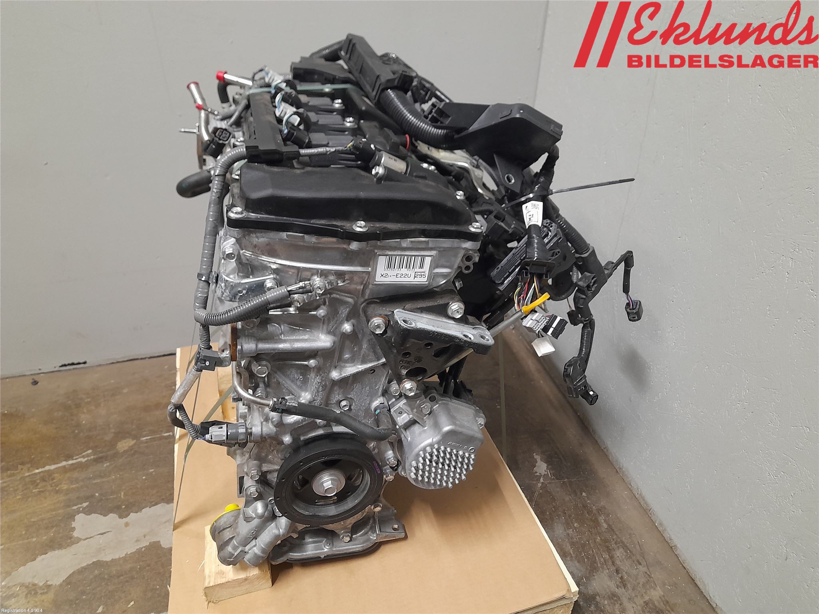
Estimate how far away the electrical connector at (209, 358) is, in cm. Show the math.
Edges: (194, 360), (222, 360)
Actual size ≈ 3.2 cm
Apparent size = 222 − 194 = 28 px
Focal length ≈ 590 px
Depth = focal length × actual size ÷ apparent size = 590 × 3.2 ÷ 28 = 67.4 cm
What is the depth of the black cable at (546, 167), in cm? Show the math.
Edges: (555, 144), (539, 195)
Actual size ≈ 6.8 cm
Apparent size = √((555 − 539)² + (195 − 144)²) = 53 px
Depth = focal length × actual size ÷ apparent size = 590 × 6.8 ÷ 53 = 75.7 cm
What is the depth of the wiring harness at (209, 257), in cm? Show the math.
Edges: (236, 147), (200, 342)
Actual size ≈ 21.4 cm
Apparent size = √((236 − 200)² + (342 − 147)²) = 198 px
Depth = focal length × actual size ÷ apparent size = 590 × 21.4 ÷ 198 = 63.8 cm
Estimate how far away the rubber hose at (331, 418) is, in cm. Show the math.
Edges: (272, 401), (391, 436)
Actual size ≈ 15.3 cm
Apparent size = √((391 − 272)² + (436 − 401)²) = 124 px
Depth = focal length × actual size ÷ apparent size = 590 × 15.3 ÷ 124 = 72.8 cm
